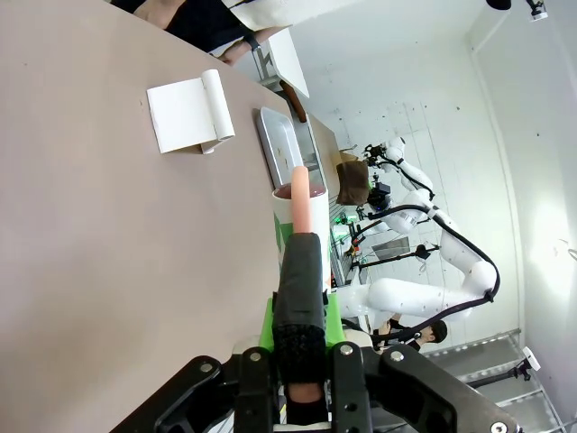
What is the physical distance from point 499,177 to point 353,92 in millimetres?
2211

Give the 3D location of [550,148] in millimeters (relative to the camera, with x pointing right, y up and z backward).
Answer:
(2355, 784, -2278)

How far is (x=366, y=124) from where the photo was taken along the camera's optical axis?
4096 mm

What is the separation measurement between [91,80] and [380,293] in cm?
97.8

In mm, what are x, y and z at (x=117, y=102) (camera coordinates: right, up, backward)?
(-230, 170, -357)

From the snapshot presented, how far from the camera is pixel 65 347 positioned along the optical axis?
0.759 feet

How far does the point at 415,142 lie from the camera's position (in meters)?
3.918

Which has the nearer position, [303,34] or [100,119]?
[100,119]

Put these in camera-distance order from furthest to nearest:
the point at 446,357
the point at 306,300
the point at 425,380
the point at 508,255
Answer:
the point at 446,357, the point at 508,255, the point at 306,300, the point at 425,380

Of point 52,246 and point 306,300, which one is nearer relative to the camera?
point 306,300

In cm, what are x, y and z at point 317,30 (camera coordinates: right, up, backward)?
(24.8, 218.9, -304.1)

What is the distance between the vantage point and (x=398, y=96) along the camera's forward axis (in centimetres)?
385.6

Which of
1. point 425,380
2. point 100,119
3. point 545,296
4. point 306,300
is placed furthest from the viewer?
point 545,296

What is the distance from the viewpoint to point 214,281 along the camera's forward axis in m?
0.500

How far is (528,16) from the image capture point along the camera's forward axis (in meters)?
1.812

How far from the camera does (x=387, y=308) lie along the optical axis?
102.8 cm

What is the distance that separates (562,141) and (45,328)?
3.217 m

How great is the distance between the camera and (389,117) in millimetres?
3968

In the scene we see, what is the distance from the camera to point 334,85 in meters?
4.098

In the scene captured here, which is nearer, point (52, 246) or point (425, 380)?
point (425, 380)

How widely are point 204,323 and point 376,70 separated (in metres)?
4.284

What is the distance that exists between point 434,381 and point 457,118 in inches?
171.77

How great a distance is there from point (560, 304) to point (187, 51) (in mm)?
3639
